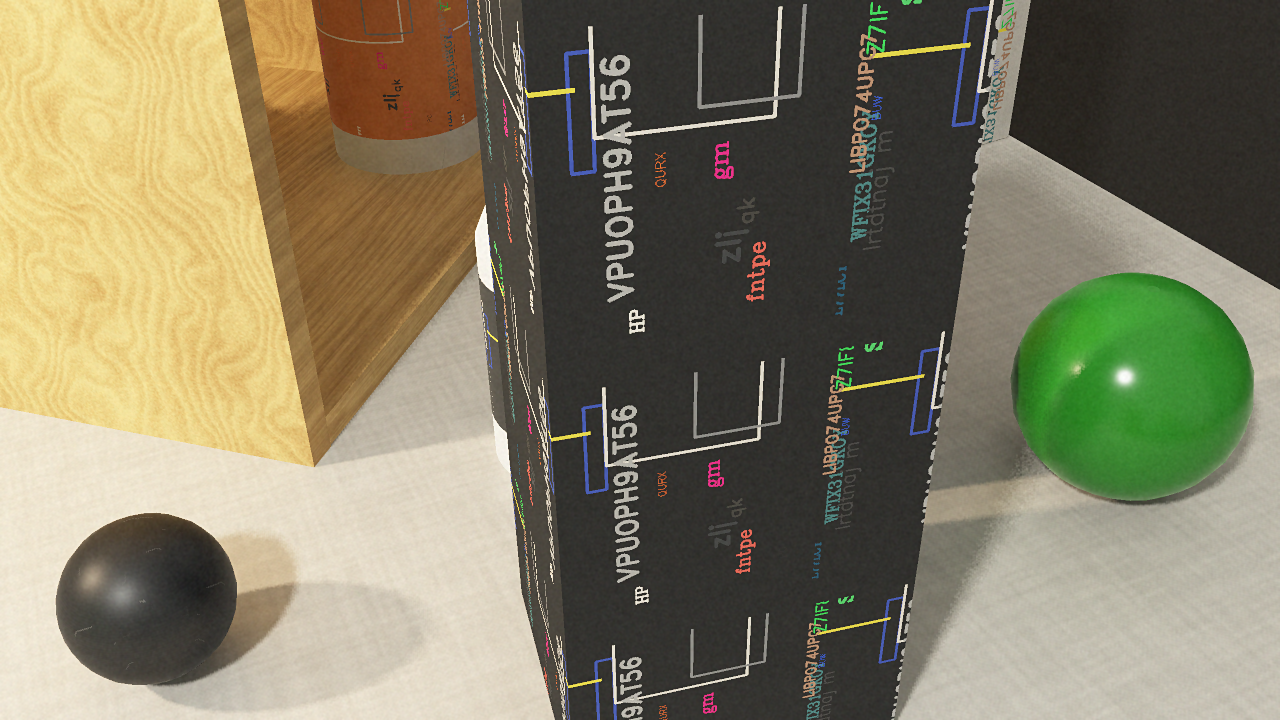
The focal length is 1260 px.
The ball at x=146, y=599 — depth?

27.8 cm.

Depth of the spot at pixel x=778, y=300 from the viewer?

21.1 cm.

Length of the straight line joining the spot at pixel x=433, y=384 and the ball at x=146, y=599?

13.8 cm.

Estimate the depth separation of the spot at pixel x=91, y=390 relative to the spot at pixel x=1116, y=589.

5.5 cm.

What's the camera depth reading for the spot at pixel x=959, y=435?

37.6 cm.

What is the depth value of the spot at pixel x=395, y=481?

36.2 cm.

